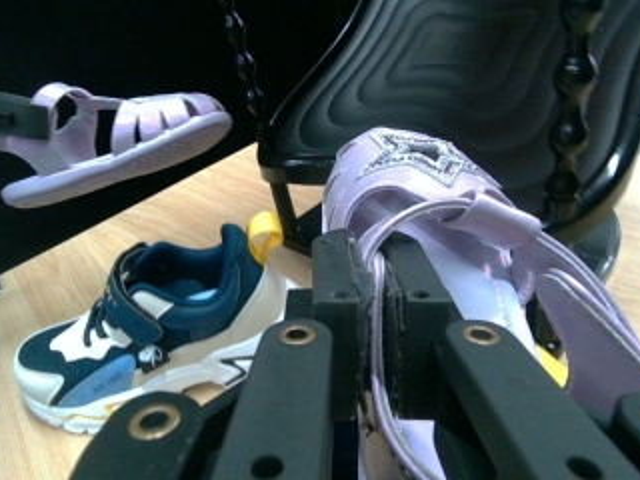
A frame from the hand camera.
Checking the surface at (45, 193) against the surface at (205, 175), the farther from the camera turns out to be the surface at (205, 175).
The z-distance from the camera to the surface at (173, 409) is 5.8 centimeters.
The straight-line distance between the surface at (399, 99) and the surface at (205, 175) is 36.9 centimeters.
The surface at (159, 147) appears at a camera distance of 30.6 centimeters.
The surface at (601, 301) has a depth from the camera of 10.8 centimeters.
